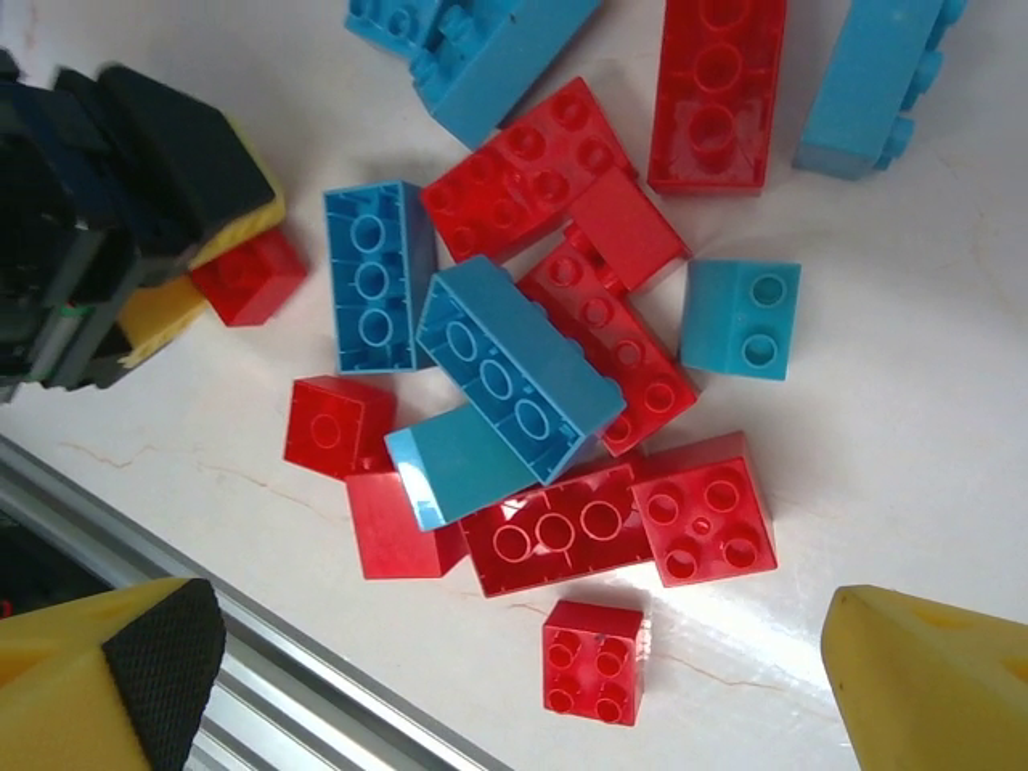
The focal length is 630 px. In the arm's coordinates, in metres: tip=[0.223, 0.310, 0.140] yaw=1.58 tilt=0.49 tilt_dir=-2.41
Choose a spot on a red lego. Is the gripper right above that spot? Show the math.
Red lego: at (723, 44)
Where the gripper would land: (633, 459)
Gap right in the picture ≈ 0.022 m
Gap up in the picture ≈ 0.118 m
Picture right, in the arm's axes = (cos(yaw), sin(yaw)) = (cos(1.58), sin(1.58)) = (-0.009, 1.000)
Picture up, in the arm's axes = (-sin(yaw), cos(yaw)) = (-1.000, -0.009)
Move = gap right * picture right + gap up * picture up = 0.022 * (-0.009, 1.000) + 0.118 * (-1.000, -0.009) = (-0.118, 0.021) m
New position = tip + move = (0.223, 0.310) + (-0.118, 0.021) = (0.105, 0.331) m
Distance to move = sqrt((-0.118)^2 + 0.021^2) = 0.120 m
Lined up (within 0.02 m)? 0.120 >= 0.02, so no
